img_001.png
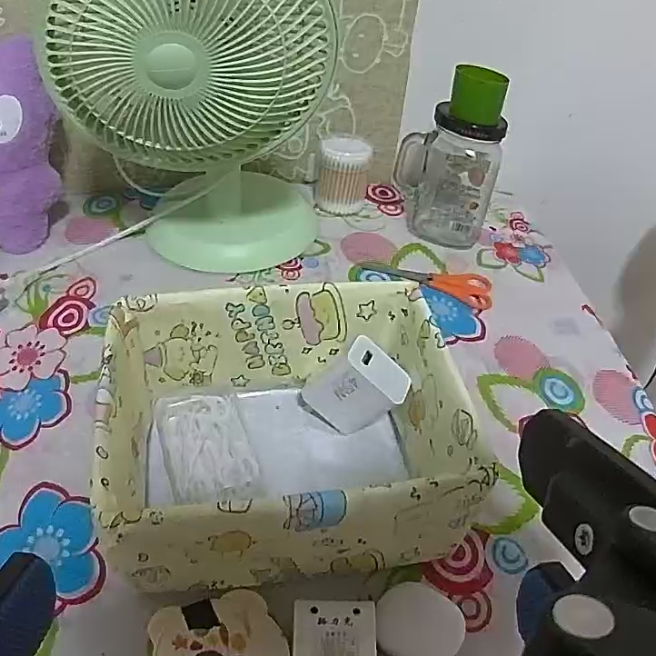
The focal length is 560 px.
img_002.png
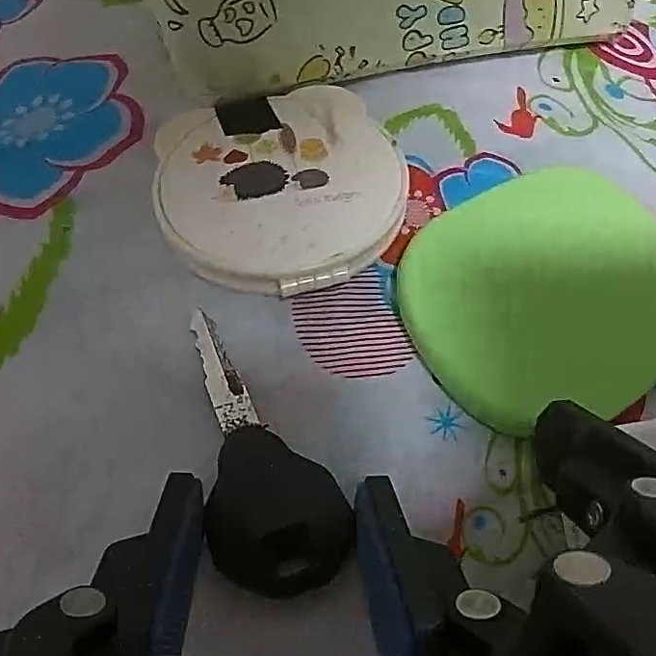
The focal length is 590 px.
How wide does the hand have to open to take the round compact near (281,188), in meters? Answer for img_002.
About 0.07 m across.
